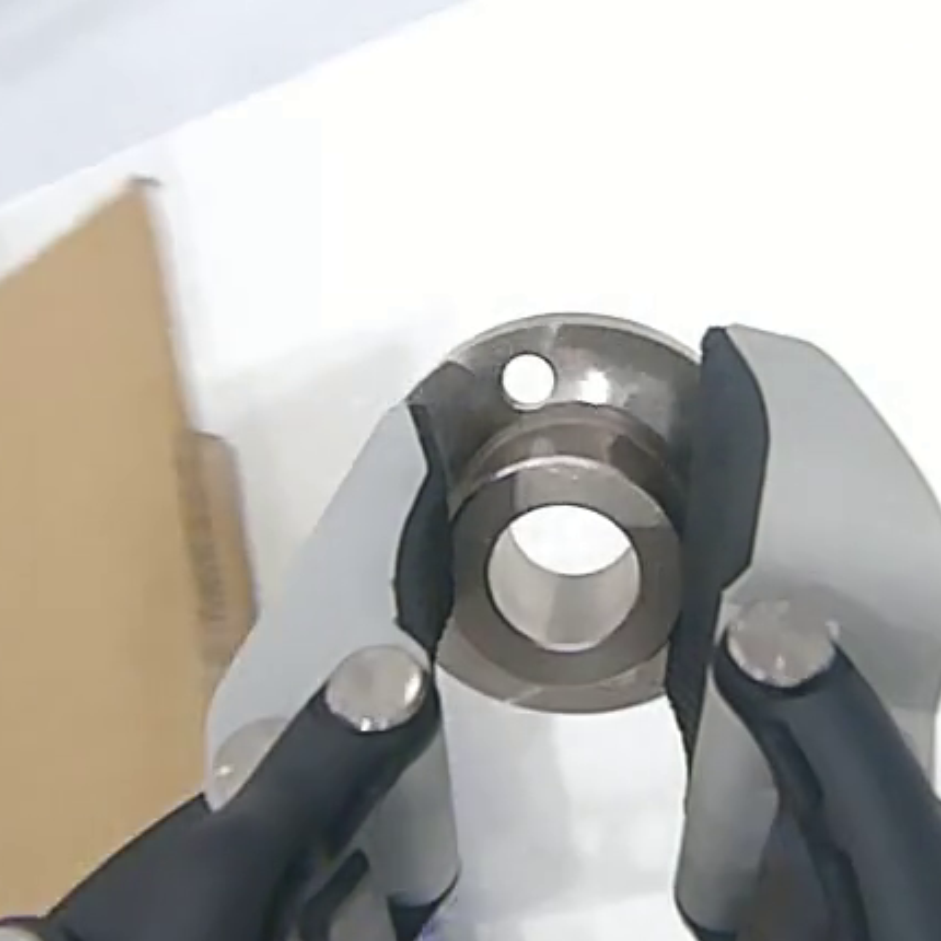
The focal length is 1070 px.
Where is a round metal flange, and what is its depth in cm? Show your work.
Position in the image: (550, 408)
Endpoints: (531, 706), (560, 315)
Apparent span = √((560 − 531)² + (706 − 315)²) = 392 px
Physical span ≈ 4.6 cm
Depth = focal length × physical span / apparent span = 1070 × 4.6 / 392 = 12.6 cm
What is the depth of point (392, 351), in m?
0.420
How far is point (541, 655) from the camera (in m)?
0.122
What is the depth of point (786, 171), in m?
0.385
